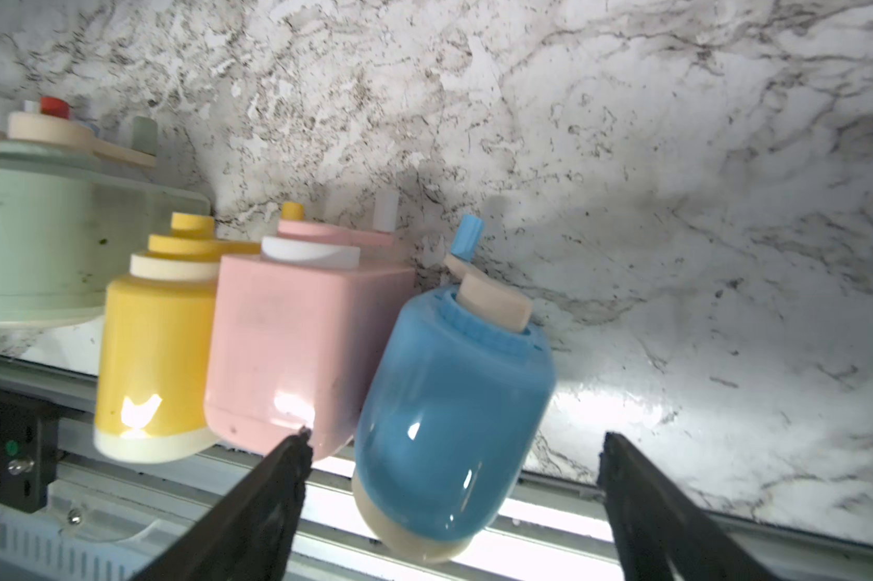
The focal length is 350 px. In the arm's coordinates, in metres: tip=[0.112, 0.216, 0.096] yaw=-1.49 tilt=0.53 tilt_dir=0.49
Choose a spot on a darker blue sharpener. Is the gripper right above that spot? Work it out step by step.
Darker blue sharpener: at (454, 388)
Where the gripper would land: (463, 444)
Gap right in the picture ~ -0.003 m
Gap up in the picture ~ 0.015 m
Picture right, in the arm's axes = (cos(yaw), sin(yaw)) = (cos(-1.49), sin(-1.49)) = (0.081, -0.997)
Picture up, in the arm's axes = (-sin(yaw), cos(yaw)) = (0.997, 0.081)
Move = gap right * picture right + gap up * picture up = -0.003 * (0.081, -0.997) + 0.015 * (0.997, 0.081) = (0.015, 0.004) m
Goal = tip + move = (0.112, 0.216) + (0.015, 0.004) = (0.127, 0.220) m
Length of the move = sqrt(0.015**2 + 0.004**2) = 0.016 m
Lined up (within 0.02 m)? 0.016 < 0.02, so yes
